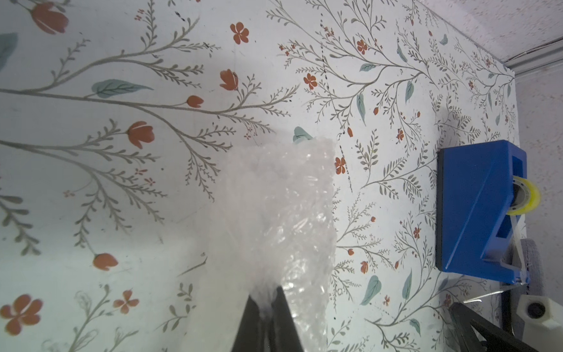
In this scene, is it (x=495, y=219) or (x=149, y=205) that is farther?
(x=495, y=219)

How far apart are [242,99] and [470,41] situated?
39.2 cm

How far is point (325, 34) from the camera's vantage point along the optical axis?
0.206 meters

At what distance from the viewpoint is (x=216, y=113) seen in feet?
0.505

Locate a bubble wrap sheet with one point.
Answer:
(278, 201)

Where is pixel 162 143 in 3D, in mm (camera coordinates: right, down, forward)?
(-78, -20, 137)

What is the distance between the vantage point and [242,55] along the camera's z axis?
0.544 ft

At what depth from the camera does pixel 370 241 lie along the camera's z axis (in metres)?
0.217

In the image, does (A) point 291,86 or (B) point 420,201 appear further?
(B) point 420,201

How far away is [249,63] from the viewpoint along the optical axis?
16.8 cm

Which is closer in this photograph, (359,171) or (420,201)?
(359,171)

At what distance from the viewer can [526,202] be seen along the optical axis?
0.793 ft

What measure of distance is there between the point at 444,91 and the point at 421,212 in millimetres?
165

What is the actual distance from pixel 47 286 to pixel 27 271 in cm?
1.2

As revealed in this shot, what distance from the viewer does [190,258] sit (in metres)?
0.140

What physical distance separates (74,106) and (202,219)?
0.315 feet

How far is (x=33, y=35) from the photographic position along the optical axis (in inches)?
4.38

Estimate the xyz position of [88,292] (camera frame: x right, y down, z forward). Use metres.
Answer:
(-0.109, 0.061, 0.115)
